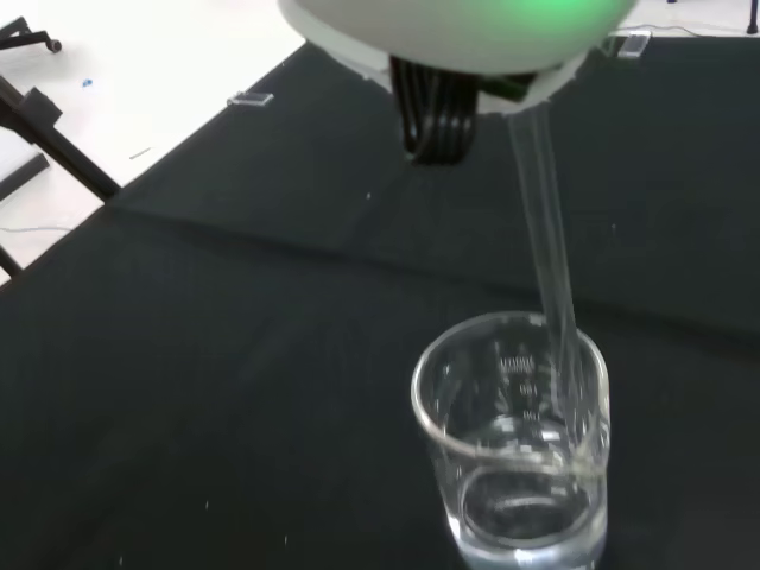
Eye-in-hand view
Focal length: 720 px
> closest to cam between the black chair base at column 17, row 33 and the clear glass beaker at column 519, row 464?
clear glass beaker
